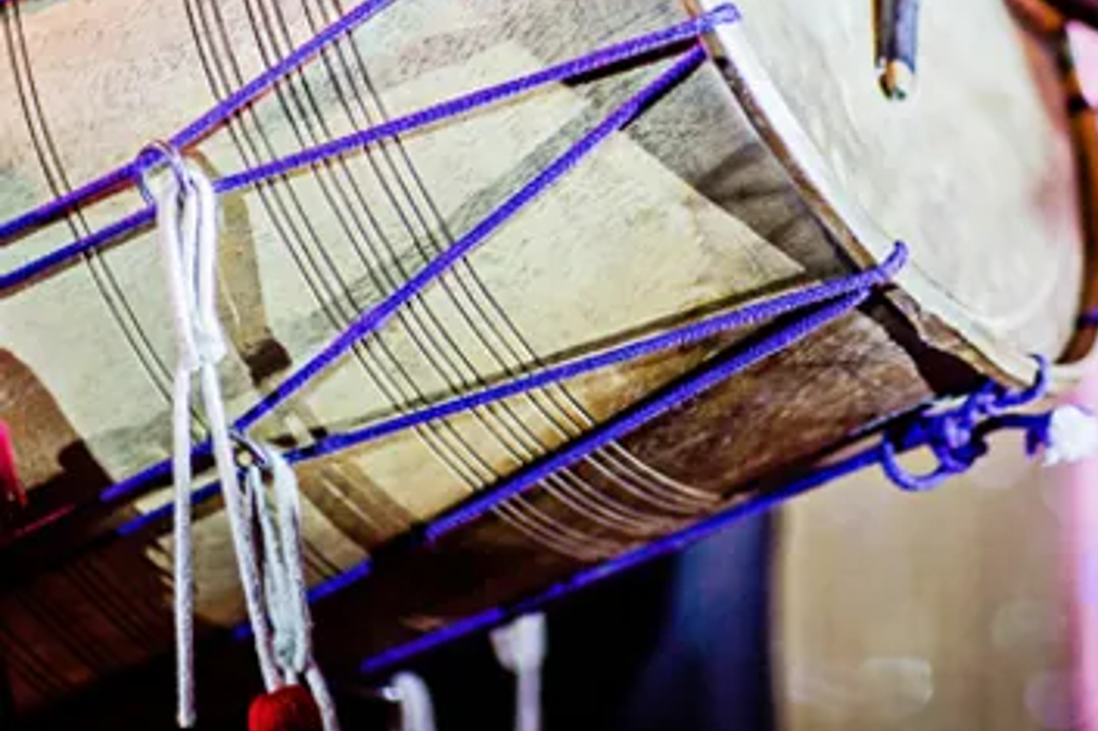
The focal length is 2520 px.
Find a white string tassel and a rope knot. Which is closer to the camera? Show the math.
White string tassel: pixel (197, 368), depth ≈ 87.8 cm
Rope knot: pixel (978, 427), depth ≈ 99.6 cm
Depths: 87.8 < 99.6
Answer: white string tassel
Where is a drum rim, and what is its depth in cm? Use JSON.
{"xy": [738, 45], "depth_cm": 82.4}
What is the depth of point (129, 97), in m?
0.891
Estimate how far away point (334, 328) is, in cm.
89.8
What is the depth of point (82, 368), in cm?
92.0
